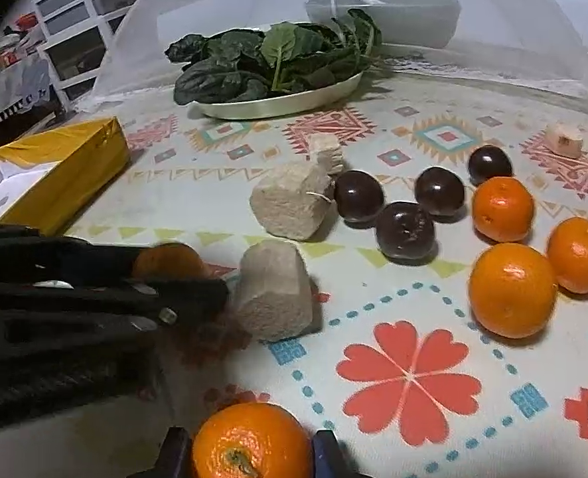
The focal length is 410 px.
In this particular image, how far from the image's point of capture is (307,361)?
0.496 ft

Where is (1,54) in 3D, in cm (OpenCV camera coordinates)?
(-114.4, -86.6, 125.9)

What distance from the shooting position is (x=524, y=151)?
262 mm

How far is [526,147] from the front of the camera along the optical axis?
268 mm

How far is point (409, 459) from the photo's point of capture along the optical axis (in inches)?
4.50

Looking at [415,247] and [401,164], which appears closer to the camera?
[415,247]

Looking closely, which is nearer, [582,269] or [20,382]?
[20,382]

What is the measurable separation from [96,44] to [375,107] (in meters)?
1.421

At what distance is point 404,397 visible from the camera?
0.133 m

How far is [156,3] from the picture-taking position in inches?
20.23

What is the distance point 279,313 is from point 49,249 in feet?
0.317

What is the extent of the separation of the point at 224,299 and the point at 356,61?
260 mm

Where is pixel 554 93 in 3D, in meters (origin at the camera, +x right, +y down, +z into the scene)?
(0.260, -0.161, 0.331)

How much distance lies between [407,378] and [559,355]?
6.7 centimetres

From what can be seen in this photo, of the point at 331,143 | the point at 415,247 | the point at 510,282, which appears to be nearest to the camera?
the point at 510,282

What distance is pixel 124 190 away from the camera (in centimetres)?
29.5

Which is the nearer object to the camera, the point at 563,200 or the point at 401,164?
the point at 563,200

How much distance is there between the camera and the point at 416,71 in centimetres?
40.0

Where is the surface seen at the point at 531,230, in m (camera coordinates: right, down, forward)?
(0.127, -0.011, 0.194)

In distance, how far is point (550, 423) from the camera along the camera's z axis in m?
0.114

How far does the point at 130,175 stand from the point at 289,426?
10.65 inches

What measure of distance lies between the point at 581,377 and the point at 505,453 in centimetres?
4.9

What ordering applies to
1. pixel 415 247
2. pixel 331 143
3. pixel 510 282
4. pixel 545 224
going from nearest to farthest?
pixel 510 282, pixel 415 247, pixel 545 224, pixel 331 143
